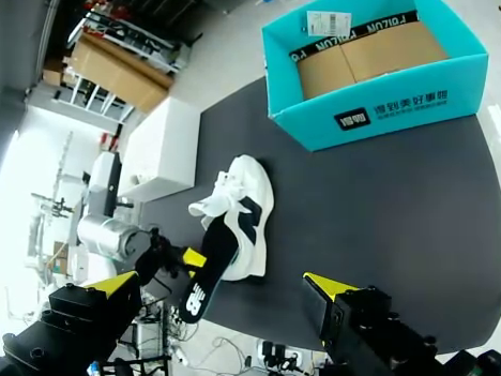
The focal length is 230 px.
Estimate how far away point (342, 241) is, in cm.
36.9
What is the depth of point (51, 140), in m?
3.786
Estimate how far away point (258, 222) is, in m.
0.480
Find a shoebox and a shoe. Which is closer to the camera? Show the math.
Shoebox: at (350, 88), depth ≈ 25.1 cm
Shoe: at (240, 198), depth ≈ 48.2 cm
Compare the depths: 25.1 < 48.2
Answer: shoebox
